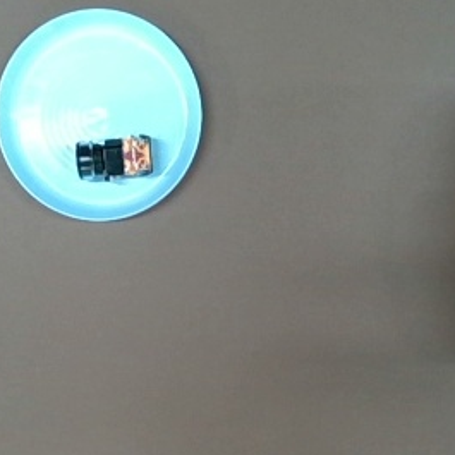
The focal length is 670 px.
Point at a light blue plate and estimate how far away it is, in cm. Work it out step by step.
Position in the image: (97, 76)
Opposite edges: (98, 9), (98, 220)
Size in pixels = 220 - 9 = 211 px
Physical size: about 18.6 cm
Depth = focal length * physical size / size in pixels = 670 * 18.6 / 211 = 59.1 cm
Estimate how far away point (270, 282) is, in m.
0.627
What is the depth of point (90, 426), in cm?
65.3
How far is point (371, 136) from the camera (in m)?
0.605
